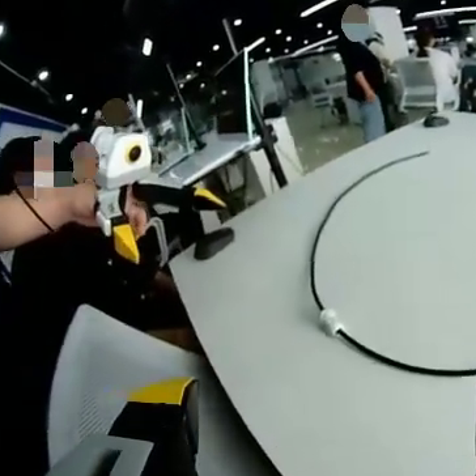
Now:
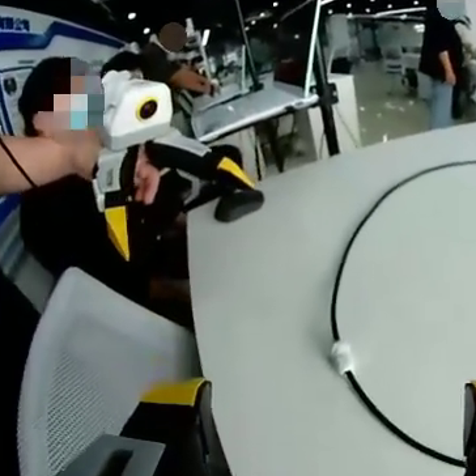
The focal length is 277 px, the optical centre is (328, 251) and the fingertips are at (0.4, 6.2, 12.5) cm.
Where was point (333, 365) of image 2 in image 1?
[326, 330]
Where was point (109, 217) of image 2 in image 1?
[118, 232]
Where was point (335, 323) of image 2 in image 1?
[318, 298]
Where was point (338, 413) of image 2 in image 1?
[338, 364]
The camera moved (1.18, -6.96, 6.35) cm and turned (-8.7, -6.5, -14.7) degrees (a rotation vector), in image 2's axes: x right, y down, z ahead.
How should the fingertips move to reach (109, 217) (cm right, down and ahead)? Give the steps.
Match in image 1: (118, 232)
Lens distortion: too large to triangulate
Estimated depth ≈ 17.5 cm
Right of the camera ≈ -18.1 cm
Down from the camera ≈ -2.8 cm
Offset = (right, down, depth) - fingertips = (-18.1, -2.8, 17.5) - (0.4, 6.2, 12.5) = (-18.5, -9.0, 5.0) cm
Would the fingertips close on that exact spot? no
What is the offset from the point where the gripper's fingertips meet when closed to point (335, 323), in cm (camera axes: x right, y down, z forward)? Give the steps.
Match in image 1: (318, 298)
Lens distortion: small
With the camera's turn undone = (318, 298) rotated by (8.7, 6.5, 14.7) degrees = (343, 256)
Shift in y = 256 - 323 = -67 px
Pixels from centre = 256 - 251 = 5 px
Depth = (focal length * move down - pixels from centre * move ahead) / shift = (277 * (-6.96) - 5 * 6.35) / (-67) = (-1927.92 - 31.75) / (-67) = -1959.67 / (-67) = 29.2 cm
Right of the camera ≈ 0.8 cm
Down from the camera ≈ 7.8 cm
Offset = (right, down, depth) - fingertips = (0.8, 7.8, 29.2) - (0.4, 6.2, 12.5) = (0.4, 1.6, 16.7) cm
Would the fingertips close on that exact spot? no
